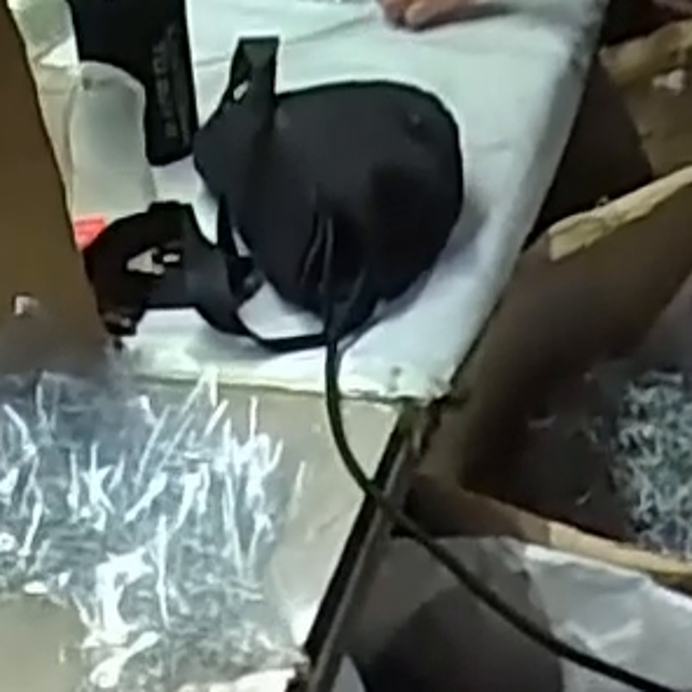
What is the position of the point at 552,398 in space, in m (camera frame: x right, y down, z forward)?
(0.155, 0.040, 1.104)

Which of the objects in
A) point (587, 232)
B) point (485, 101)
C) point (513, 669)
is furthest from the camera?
point (485, 101)

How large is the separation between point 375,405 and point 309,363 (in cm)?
4.9

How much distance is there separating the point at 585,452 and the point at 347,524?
42.4cm

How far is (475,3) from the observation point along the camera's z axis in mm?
1387

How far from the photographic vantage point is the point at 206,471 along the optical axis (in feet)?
2.23

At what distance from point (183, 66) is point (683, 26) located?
0.56m

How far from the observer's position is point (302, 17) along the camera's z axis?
1493mm

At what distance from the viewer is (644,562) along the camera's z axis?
0.81 meters

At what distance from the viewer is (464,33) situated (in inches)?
52.88

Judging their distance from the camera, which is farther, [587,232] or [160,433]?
[587,232]

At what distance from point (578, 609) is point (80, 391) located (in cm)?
29.4

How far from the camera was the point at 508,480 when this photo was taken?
110.6cm

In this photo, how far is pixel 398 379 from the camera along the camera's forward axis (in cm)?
76.2

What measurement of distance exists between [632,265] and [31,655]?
607 millimetres

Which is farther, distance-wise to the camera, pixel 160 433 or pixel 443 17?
pixel 443 17

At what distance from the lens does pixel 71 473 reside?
27.16 inches

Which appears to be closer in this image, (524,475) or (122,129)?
(122,129)

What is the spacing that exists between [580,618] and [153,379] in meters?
0.27

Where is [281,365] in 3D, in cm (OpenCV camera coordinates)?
(-3.5, 1.1, 78.1)

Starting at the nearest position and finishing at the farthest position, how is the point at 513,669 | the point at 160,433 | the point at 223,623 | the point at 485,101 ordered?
the point at 223,623 → the point at 160,433 → the point at 513,669 → the point at 485,101

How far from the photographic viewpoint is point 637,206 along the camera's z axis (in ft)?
3.41

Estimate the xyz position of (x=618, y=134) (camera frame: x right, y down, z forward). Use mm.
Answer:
(259, -202, 1398)
